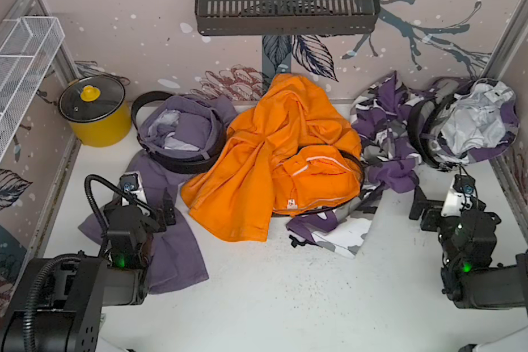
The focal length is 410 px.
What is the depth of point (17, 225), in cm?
96.4
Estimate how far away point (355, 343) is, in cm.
81.2
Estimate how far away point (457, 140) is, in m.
1.094
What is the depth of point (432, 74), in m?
1.203
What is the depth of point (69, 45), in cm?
111.8
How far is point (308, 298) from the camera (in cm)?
86.8
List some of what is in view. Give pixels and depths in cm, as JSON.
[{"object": "black hanging basket", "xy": [241, 5], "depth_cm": 108.2}]
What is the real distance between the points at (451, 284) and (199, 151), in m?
0.606
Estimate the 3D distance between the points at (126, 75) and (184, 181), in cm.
38.9
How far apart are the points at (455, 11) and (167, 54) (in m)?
0.772
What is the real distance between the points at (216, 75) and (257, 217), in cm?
47.2
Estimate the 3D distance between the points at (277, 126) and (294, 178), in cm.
14.0
